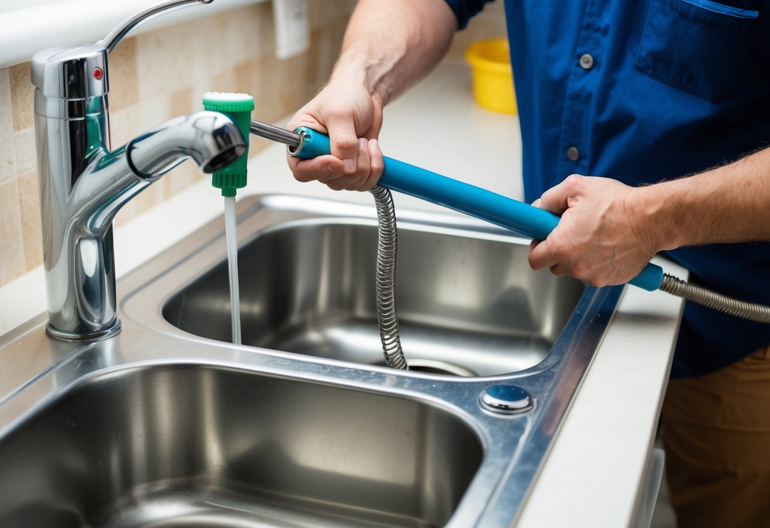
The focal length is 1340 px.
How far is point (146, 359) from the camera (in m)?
1.108
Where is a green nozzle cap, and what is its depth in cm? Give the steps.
Position in the image: (243, 123)
Endpoints: (231, 93), (232, 195)
Size in pixels = sqrt((232 - 231)**2 + (195 - 93)**2) = 102 px
Actual size ~ 7.9 cm
Distance from the camera = focal length * actual size / size in pixels = 1340 * 7.9 / 102 = 103.8 cm
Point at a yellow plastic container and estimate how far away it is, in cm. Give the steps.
Position in the image: (492, 75)
Endpoints: (484, 40), (501, 112)
Size in pixels = sqrt((501 - 484)**2 + (112 - 40)**2) = 74 px
Actual size ~ 10.1 cm
Distance from the camera = focal length * actual size / size in pixels = 1340 * 10.1 / 74 = 182.9 cm
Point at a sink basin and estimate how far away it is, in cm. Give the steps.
Position in the image: (338, 297)
Endpoints: (181, 289), (575, 304)
Size in pixels = sqrt((575 - 181)**2 + (304 - 289)**2) = 394 px
Actual size ~ 41.5 cm
Distance from the camera = focal length * actual size / size in pixels = 1340 * 41.5 / 394 = 141.1 cm
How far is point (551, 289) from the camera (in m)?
1.383
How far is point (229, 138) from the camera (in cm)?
95.8
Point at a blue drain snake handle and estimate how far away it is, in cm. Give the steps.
Position in the image: (467, 200)
Endpoints: (298, 132), (661, 274)
Size in pixels = sqrt((661 - 298)**2 + (274 - 132)**2) = 390 px
Actual size ~ 34.3 cm
Distance from the camera = focal length * actual size / size in pixels = 1340 * 34.3 / 390 = 117.9 cm
